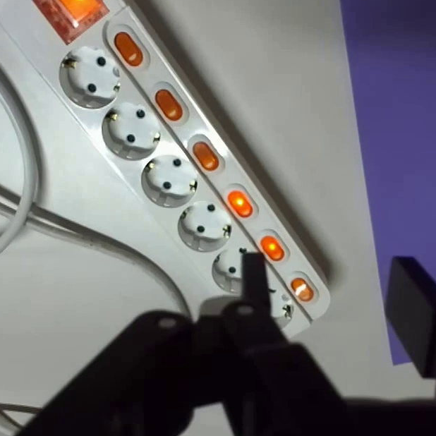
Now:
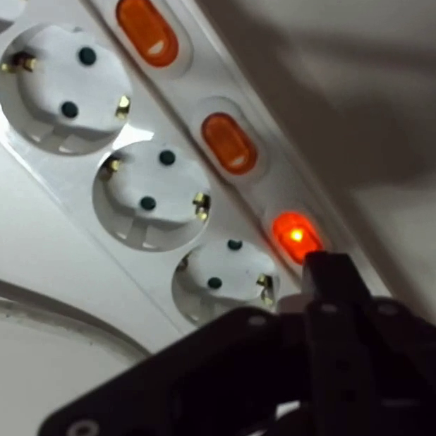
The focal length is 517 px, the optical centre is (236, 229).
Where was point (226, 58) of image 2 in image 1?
[204, 119]
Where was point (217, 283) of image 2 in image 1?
[202, 229]
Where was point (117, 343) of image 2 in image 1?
[147, 264]
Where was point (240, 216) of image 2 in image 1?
[211, 193]
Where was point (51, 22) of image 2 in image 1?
[126, 100]
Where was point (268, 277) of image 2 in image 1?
[228, 226]
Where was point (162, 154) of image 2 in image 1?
[175, 161]
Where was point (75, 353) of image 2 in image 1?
[125, 271]
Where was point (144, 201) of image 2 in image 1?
[165, 184]
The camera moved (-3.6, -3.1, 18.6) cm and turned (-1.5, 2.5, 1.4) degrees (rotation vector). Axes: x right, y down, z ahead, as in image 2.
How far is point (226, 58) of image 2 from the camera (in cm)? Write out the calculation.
In image 1: (204, 119)
Lens distortion: small
With the camera's turn undone = (204, 119) rotated by (1.5, -2.5, -1.4) degrees = (178, 105)
Disparity in x = 178 - 226 = -48 px
Pixels from centre = 178 - 236 = -58 px
Depth = (focal length · move right - pixels from centre · move ahead) / disparity = (517 · (-3.6) - (-58) · 18.6) / (-48) = (-1861.2 - (-1078.8)) / (-48) = -782.4 / (-48) = 16.3 cm
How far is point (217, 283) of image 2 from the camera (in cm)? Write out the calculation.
In image 1: (202, 229)
Lens distortion: small
With the camera's turn undone = (202, 229) rotated by (1.5, -2.5, -1.4) degrees = (179, 217)
Disparity in y = 217 - 283 = -66 px
Pixels from centre = 217 - 229 = -12 px
Depth = (focal length · move down - pixels from centre · move ahead) / disparity = (517 · (-3.1) - (-12) · 18.6) / (-66) = (-1602.7 - (-223.2)) / (-66) = -1379.5 / (-66) = 20.9 cm
